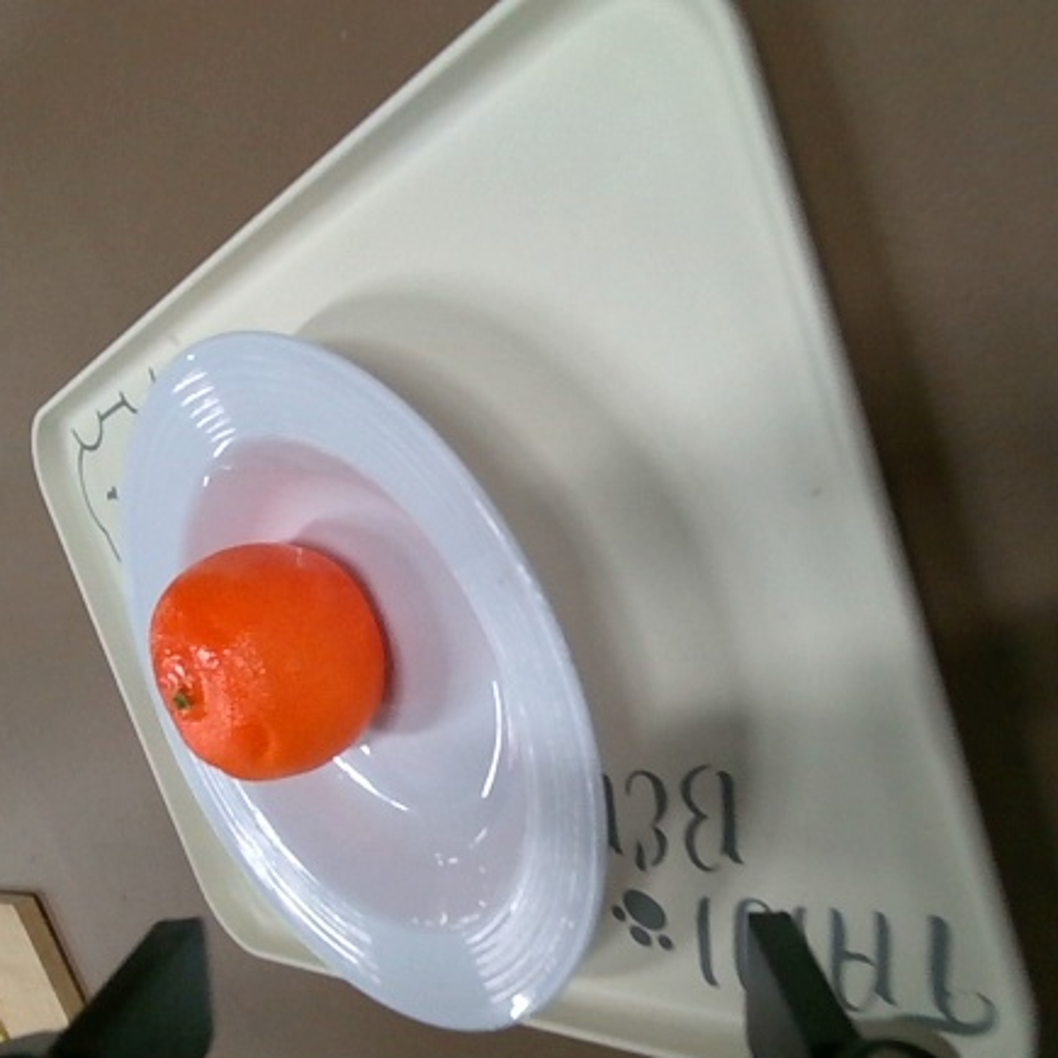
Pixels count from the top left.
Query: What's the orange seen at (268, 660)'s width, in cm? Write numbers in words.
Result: Seven centimetres
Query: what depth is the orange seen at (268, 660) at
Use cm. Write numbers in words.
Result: Twenty-seven centimetres
